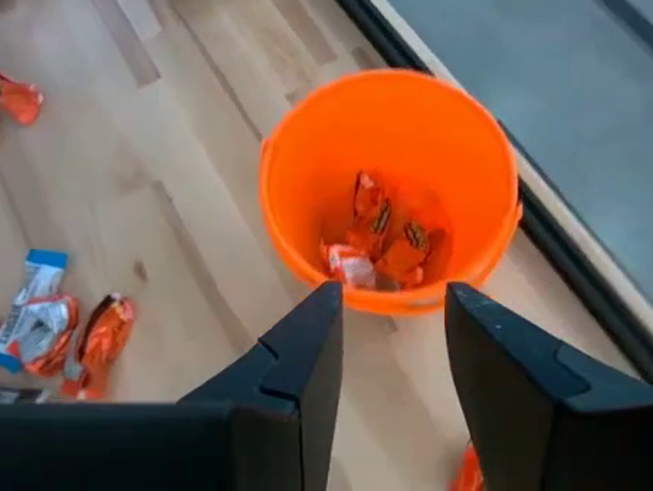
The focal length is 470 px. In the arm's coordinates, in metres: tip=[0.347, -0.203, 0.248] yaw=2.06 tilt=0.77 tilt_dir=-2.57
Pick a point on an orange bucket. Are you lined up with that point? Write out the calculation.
Orange bucket: at (390, 123)
Where the gripper would land if lowered straight down: (400, 392)
Offset right in the picture ≈ -0.002 m
Offset up in the picture ≈ 0.168 m
Picture right, in the arm's axes = (cos(yaw), sin(yaw)) = (cos(2.06), sin(2.06)) = (-0.470, 0.883)
Picture up, in the arm's axes = (-sin(yaw), cos(yaw)) = (-0.883, -0.470)
Move = offset right × picture right + offset up × picture up = -0.002 × (-0.470, 0.883) + 0.168 × (-0.883, -0.470) = (-0.147, -0.081) m
Goal = tip + move = (0.347, -0.203) + (-0.147, -0.081) = (0.200, -0.284) m
Length of the move = √((-0.147)² + (-0.081)²) = 0.168 m
Lined up (within 0.02 m)? 0.168 ≥ 0.02, so no
